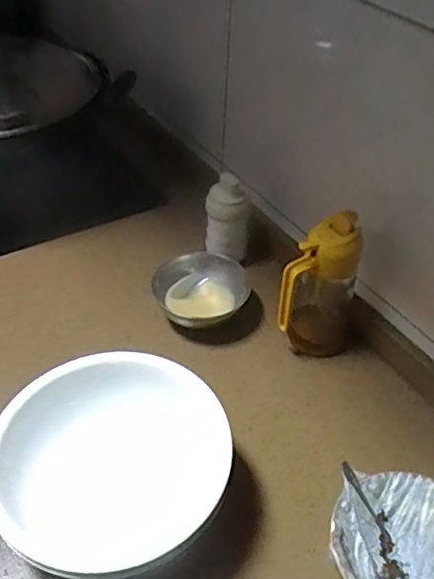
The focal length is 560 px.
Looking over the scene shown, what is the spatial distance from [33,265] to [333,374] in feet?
1.556

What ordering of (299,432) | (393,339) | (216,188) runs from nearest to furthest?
(299,432)
(393,339)
(216,188)

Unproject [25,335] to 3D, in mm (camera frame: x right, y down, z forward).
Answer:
(-256, 62, 744)

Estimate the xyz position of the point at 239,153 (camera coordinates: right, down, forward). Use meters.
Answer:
(0.041, -0.247, 1.058)

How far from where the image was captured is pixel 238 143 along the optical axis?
1042mm

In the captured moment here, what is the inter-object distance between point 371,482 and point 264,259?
0.408m

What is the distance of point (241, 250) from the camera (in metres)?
0.850

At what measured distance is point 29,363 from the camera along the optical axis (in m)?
0.715

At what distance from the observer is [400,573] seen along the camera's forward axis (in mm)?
491

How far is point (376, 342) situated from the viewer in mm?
715

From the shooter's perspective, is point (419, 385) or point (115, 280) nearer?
point (419, 385)

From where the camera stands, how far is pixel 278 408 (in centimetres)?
66.5

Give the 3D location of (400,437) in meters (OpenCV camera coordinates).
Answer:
(0.215, 0.174, 0.642)

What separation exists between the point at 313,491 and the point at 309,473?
0.021 meters

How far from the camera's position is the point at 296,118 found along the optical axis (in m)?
1.047

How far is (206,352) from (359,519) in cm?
29.2

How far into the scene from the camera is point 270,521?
0.557 m

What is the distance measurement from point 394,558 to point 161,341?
15.25 inches

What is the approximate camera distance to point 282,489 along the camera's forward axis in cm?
58.7

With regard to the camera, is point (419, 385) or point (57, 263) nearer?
point (419, 385)

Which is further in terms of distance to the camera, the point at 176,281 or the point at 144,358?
the point at 176,281

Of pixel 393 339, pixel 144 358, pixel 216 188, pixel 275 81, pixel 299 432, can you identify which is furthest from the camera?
pixel 275 81

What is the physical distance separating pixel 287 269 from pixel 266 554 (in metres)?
0.310
